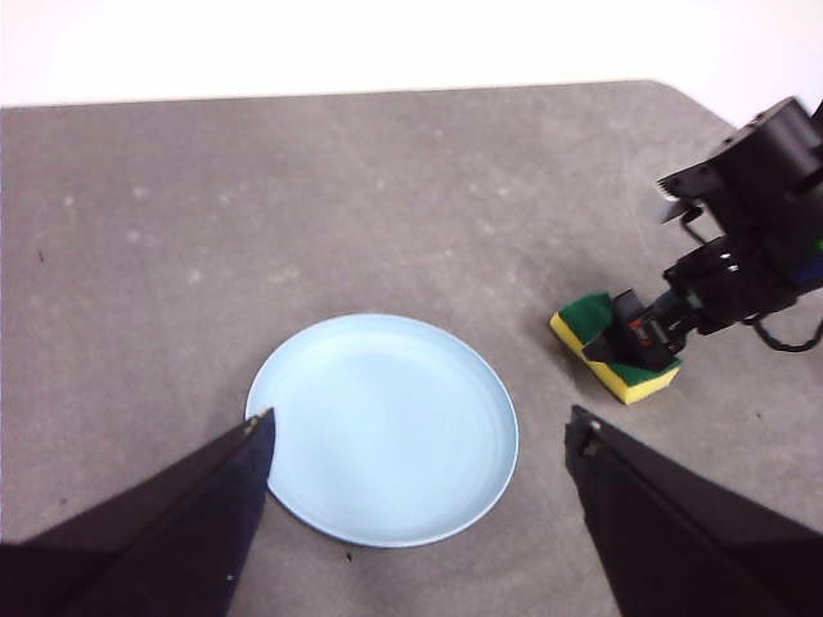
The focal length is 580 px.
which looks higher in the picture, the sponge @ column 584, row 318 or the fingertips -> The sponge @ column 584, row 318
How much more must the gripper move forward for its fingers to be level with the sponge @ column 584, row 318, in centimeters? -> 37.4 cm
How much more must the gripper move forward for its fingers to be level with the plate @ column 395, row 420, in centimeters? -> 27.6 cm
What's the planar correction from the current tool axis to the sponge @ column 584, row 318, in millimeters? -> 147 mm to the right, 119 mm down
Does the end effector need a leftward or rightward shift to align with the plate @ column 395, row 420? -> Left
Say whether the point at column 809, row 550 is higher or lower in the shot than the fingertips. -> Lower
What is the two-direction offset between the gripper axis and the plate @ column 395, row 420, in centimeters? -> 2.0 cm to the left, 16.6 cm down
